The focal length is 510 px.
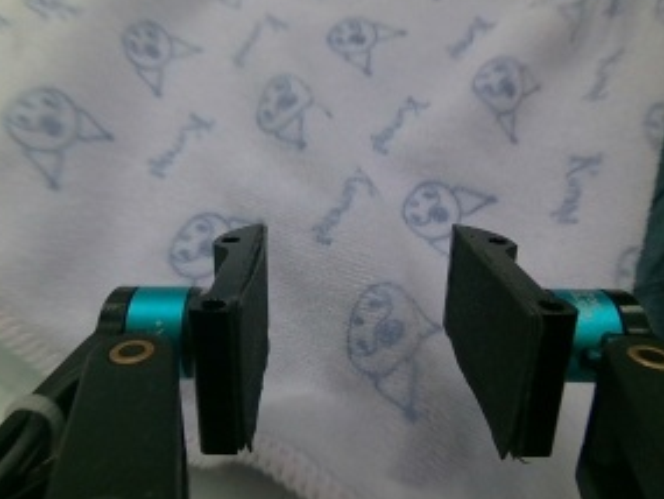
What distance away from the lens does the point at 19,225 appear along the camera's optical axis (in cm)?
14.4

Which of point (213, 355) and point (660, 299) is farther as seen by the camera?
point (660, 299)

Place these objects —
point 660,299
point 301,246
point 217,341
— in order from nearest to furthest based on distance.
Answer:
point 217,341, point 301,246, point 660,299

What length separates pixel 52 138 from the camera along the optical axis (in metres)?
0.16

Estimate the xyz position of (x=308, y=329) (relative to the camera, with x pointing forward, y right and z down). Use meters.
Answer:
(0.127, -0.006, 0.020)

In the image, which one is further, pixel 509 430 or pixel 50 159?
pixel 50 159

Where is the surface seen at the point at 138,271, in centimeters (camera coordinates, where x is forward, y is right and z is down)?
(12.8, -5.0, 0.6)

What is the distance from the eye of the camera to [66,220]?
0.15 m

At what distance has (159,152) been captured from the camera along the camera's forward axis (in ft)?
0.53

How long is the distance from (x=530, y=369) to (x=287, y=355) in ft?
0.20

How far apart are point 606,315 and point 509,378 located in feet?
0.06

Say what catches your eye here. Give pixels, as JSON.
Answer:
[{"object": "towel", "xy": [341, 103]}]

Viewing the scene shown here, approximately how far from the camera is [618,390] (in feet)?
0.21

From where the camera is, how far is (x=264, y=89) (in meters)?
0.17

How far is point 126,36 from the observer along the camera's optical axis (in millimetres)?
183

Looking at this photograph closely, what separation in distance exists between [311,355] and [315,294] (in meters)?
0.02

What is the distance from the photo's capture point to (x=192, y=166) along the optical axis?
15.7 cm

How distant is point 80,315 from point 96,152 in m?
0.06
